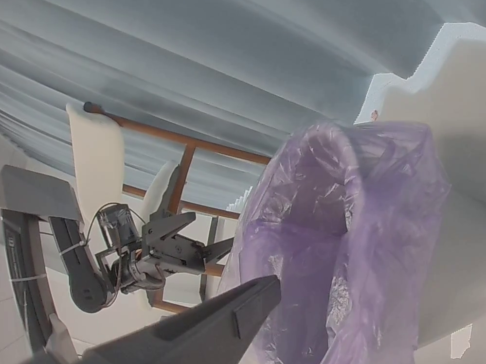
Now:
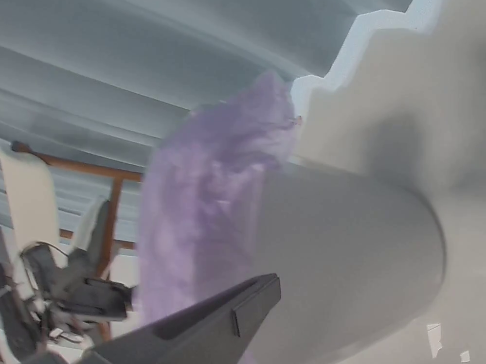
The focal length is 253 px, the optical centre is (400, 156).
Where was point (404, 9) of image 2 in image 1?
out of view
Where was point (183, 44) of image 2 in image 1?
[270, 32]
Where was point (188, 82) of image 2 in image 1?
[273, 68]
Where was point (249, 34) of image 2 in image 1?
[340, 32]
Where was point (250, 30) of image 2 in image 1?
[342, 28]
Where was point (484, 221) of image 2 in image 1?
out of view
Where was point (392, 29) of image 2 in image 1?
[479, 43]
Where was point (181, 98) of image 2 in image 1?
[265, 82]
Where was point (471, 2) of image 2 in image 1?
out of view
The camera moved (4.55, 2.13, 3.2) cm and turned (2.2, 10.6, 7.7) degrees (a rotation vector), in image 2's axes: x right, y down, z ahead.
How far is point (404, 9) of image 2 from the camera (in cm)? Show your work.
Same point in image 1: out of view, so can't triangulate
Depth ≈ 36.4 cm
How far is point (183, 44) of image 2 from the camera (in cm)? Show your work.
Same point in image 1: (270, 32)
Lens distortion: too large to triangulate
Depth ≈ 38.1 cm
